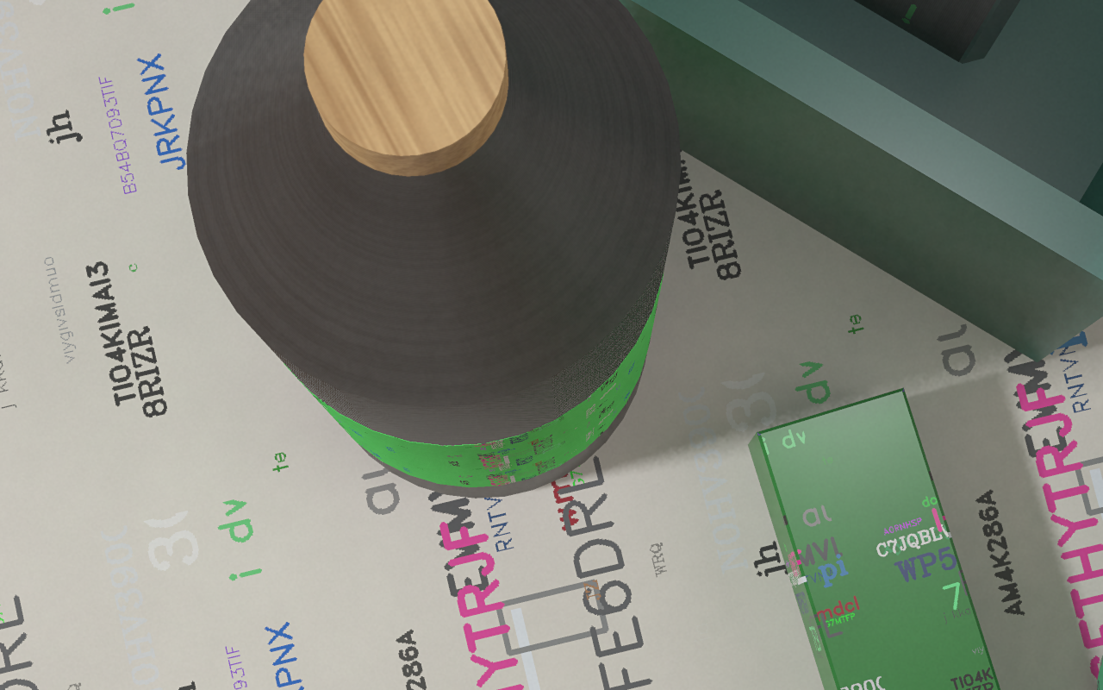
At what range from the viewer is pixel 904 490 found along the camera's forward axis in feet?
2.17

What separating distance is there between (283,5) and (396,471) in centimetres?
23.5

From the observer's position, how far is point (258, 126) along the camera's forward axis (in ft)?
1.45

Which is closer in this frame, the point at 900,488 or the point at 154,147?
the point at 900,488

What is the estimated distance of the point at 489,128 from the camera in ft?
1.33

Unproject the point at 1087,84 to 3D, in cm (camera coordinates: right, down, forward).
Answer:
(14.2, -6.9, 70.8)

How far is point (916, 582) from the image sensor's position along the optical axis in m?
0.66

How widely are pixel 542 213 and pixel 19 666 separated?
1.018 feet

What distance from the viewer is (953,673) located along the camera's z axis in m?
0.66

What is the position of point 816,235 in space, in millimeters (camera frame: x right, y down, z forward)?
(70, -29, 707)

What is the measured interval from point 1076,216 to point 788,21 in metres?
0.15

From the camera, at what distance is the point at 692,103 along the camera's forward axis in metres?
0.65

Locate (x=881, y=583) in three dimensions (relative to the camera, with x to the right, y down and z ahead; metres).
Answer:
(0.081, 0.059, 0.659)

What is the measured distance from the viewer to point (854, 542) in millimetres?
660

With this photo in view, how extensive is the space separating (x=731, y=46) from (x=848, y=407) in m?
0.12

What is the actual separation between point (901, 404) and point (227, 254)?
0.813 ft

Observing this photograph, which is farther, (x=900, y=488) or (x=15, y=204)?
(x=15, y=204)

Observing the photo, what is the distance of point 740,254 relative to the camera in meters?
0.71

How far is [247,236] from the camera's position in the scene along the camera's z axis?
0.46m

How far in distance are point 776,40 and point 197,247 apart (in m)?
0.19
